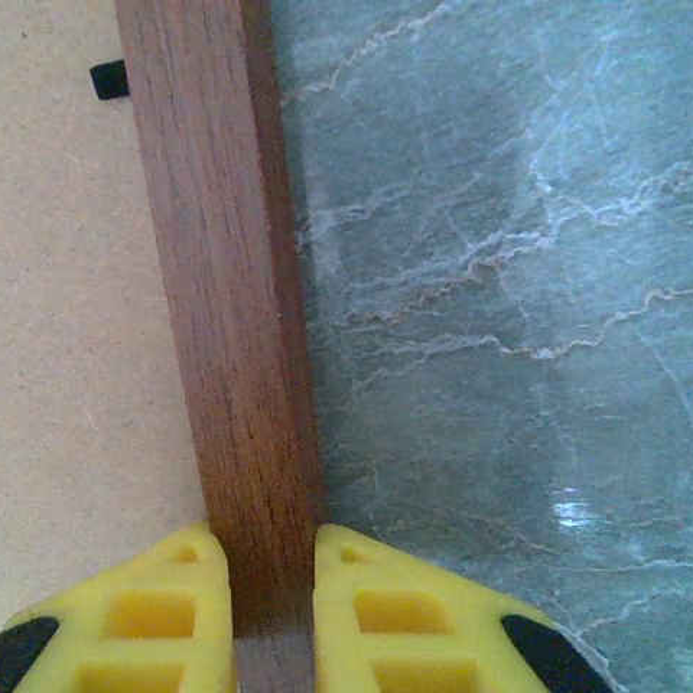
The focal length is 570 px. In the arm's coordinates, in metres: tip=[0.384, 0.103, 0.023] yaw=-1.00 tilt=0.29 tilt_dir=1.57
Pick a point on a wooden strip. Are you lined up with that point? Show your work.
Wooden strip: at (199, 57)
Where the gripper would land: (279, 554)
Gap right in the image ~ -0.008 m
Gap up in the image ~ 0.074 m
Image right, in the arm's axes = (cos(yaw), sin(yaw)) = (cos(-1.00), sin(-1.00)) = (0.540, -0.841)
Image up, in the arm's axes = (-sin(yaw), cos(yaw)) = (0.841, 0.540)
Move = gap right * image right + gap up * image up = -0.008 * (0.540, -0.841) + 0.074 * (0.841, 0.540) = (0.058, 0.047) m
Goal = tip + move = (0.384, 0.103) + (0.058, 0.047) = (0.442, 0.150) m
Distance to move = sqrt(0.058**2 + 0.047**2) = 0.075 m
Lined up (within 0.02 m)? 0.075 >= 0.02, so no
